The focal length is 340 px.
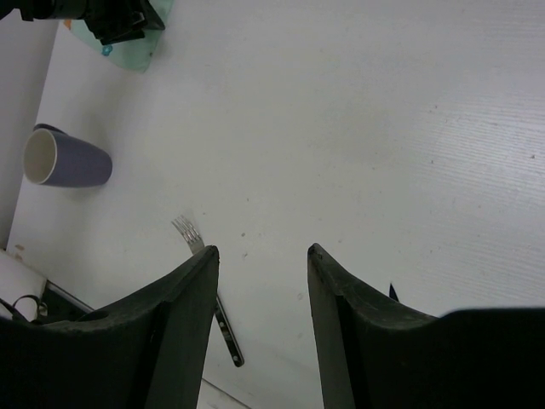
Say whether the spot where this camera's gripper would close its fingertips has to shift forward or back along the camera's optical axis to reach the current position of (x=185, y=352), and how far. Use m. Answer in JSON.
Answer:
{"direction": "back", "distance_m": 0.054}

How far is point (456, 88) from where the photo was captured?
340mm

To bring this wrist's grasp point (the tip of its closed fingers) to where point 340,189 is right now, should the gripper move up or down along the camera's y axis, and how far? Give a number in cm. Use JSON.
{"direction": "up", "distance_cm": 3.9}

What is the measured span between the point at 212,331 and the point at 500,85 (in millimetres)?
436

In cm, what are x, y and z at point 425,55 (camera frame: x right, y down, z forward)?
(16.1, -16.1, 35.4)

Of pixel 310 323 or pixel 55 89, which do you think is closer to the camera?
pixel 310 323

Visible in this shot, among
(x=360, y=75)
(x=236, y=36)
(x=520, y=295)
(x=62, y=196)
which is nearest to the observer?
(x=520, y=295)

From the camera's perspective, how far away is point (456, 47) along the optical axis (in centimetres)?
34.2

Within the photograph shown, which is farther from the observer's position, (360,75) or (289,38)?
(289,38)

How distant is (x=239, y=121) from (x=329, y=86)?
127 mm

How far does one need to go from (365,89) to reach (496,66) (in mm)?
126

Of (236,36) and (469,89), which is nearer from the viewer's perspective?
(469,89)

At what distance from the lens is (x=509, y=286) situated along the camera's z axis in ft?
1.022

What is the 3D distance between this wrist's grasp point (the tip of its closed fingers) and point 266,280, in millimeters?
282

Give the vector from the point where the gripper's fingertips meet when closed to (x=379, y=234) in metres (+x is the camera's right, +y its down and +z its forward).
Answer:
(0.119, 0.011, 0.216)

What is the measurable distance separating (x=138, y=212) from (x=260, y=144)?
0.231 m

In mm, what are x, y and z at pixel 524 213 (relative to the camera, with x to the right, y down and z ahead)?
(233, 6, 310)

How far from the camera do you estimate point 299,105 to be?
414 millimetres

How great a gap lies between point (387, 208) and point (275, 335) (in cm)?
20.3

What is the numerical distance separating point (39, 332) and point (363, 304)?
2.54 inches

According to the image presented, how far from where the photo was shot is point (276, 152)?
0.424 metres

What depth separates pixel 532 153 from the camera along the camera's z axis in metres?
0.309

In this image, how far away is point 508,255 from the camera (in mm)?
313

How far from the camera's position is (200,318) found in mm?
113

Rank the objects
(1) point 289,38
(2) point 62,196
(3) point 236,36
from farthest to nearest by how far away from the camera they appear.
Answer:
1. (2) point 62,196
2. (3) point 236,36
3. (1) point 289,38

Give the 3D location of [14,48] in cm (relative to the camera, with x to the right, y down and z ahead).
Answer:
(-48.3, -29.3, 61.9)

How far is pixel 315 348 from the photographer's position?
1.278ft
